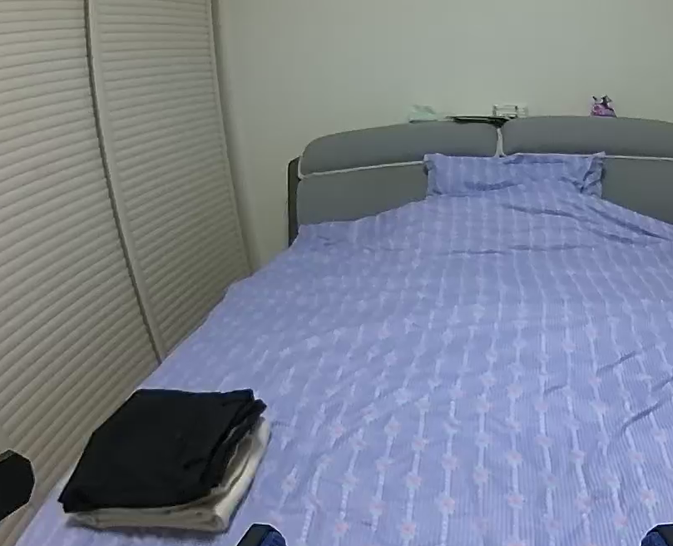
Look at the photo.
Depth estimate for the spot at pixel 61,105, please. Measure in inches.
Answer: 66.1 inches from the camera.
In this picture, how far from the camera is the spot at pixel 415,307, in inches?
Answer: Depth: 42.1 inches.
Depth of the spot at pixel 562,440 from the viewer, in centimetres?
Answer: 60.1 centimetres, roughly.
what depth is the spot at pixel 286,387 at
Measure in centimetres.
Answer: Its depth is about 86.0 centimetres.
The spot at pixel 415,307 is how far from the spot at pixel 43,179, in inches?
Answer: Close to 56.4 inches.
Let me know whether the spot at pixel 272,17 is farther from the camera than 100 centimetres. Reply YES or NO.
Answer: YES
